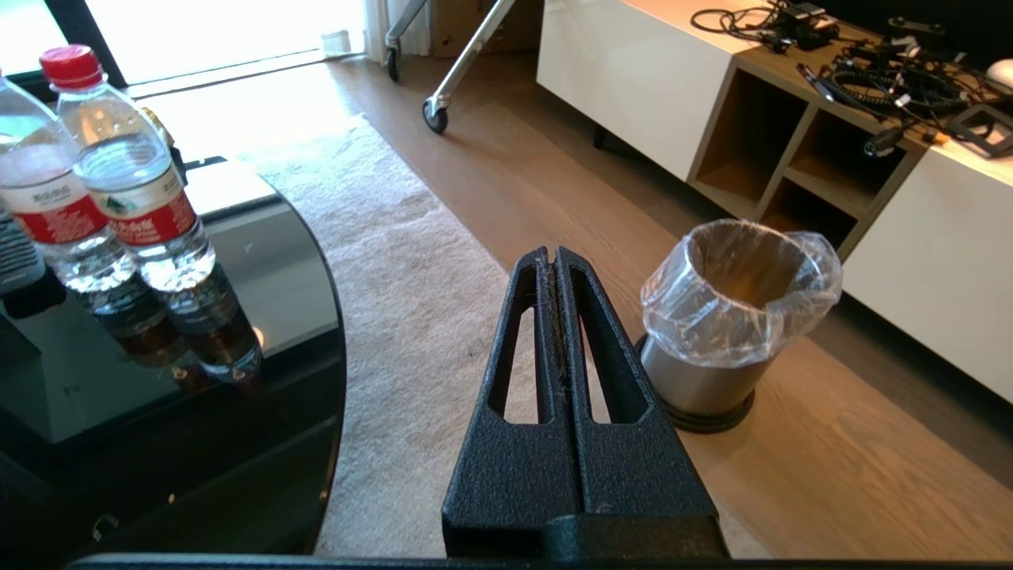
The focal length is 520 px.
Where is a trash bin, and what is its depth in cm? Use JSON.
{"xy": [736, 317], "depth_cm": 68.4}
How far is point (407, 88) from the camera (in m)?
1.734
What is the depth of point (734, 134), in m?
1.175
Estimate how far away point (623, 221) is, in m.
1.315
